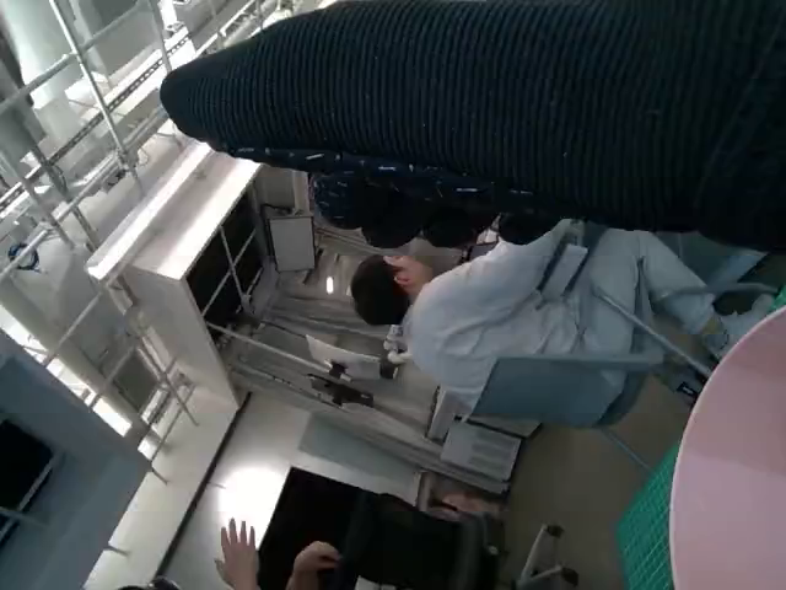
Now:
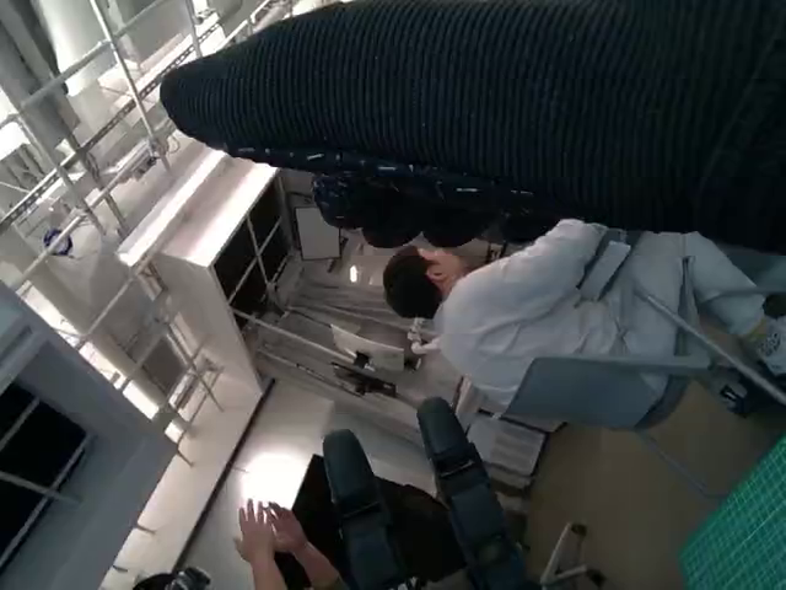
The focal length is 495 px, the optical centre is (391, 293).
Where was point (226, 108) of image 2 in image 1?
on the gripper
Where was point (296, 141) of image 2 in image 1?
on the gripper
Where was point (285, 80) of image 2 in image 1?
on the gripper
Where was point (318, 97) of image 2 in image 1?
on the gripper
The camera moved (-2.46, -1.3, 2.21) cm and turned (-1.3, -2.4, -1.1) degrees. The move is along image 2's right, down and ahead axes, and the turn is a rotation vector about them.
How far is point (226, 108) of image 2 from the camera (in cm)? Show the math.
In image 1: it moves with the camera, so can't triangulate
Depth by eye: about 7.8 cm
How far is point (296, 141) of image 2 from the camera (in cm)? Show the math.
In image 1: it moves with the camera, so can't triangulate
Depth by eye: about 7.4 cm
